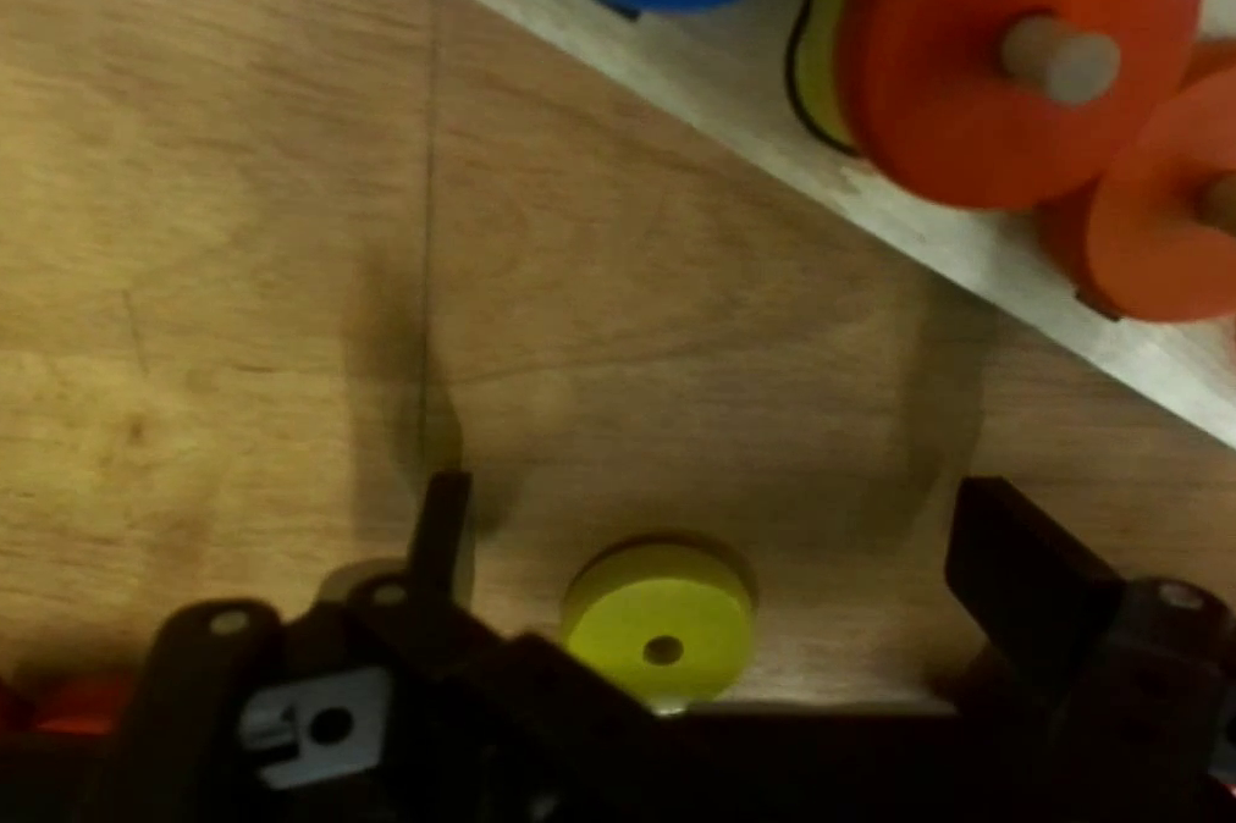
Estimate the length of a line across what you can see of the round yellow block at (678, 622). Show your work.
Real size ≈ 3.8 cm
Opposite edges: (588, 562), (746, 667)
Size in pixels = √((746 − 588)² + (667 − 562)²) = 190 px
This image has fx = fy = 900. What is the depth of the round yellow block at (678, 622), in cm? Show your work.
Distance = focal length × real size ÷ size in pixels = 900 × 3.8 ÷ 190 = 18.0 cm
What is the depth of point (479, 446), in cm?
15.9
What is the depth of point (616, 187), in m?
0.137
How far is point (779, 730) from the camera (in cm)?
9.3
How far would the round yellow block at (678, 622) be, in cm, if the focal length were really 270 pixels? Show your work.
Distance = focal length × real size ÷ size in pixels = 270 × 3.8 ÷ 190 = 5.4 cm
